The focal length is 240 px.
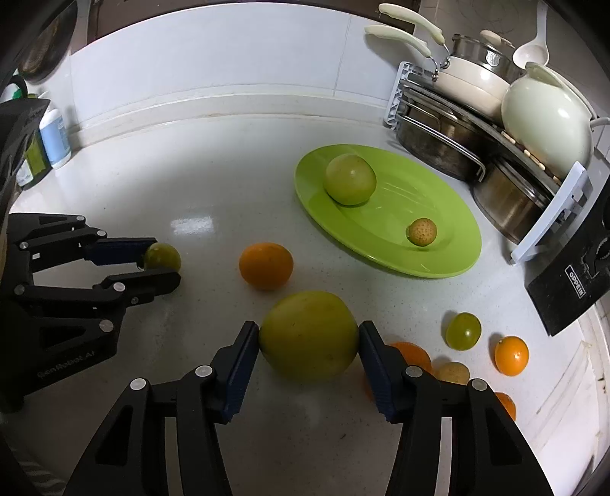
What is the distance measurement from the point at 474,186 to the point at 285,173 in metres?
0.312

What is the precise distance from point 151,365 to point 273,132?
351 millimetres

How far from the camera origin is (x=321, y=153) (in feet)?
0.867

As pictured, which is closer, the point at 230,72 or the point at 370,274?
the point at 370,274

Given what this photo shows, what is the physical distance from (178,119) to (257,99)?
16.4 centimetres

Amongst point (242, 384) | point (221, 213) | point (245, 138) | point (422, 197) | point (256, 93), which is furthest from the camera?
point (256, 93)

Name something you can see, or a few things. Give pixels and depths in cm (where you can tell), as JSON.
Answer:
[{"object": "small orange fruit", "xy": [511, 356]}, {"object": "pot rack", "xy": [469, 126], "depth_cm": 26.0}, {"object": "green grape-like fruit", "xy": [463, 331], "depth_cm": 13.7}, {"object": "green plate", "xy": [450, 244], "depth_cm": 20.8}, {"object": "big yellow-green fruit", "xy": [309, 336], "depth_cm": 10.0}, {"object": "pale green fruit", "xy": [350, 178], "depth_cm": 19.6}]

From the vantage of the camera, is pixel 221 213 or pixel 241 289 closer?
pixel 241 289

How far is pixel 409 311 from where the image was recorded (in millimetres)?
168

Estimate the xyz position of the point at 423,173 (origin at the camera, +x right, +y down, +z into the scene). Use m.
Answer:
(0.161, -0.124, 0.287)

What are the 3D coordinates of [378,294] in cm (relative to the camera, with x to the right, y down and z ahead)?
(5.3, 2.5, 17.3)

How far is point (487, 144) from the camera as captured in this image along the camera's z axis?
0.907 ft

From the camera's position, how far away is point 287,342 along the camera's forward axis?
0.100m

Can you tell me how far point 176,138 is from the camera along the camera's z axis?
11.81 inches

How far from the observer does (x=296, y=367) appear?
100 millimetres

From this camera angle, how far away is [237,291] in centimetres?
15.9

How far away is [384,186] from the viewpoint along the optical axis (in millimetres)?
263

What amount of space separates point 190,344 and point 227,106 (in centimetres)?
43.0
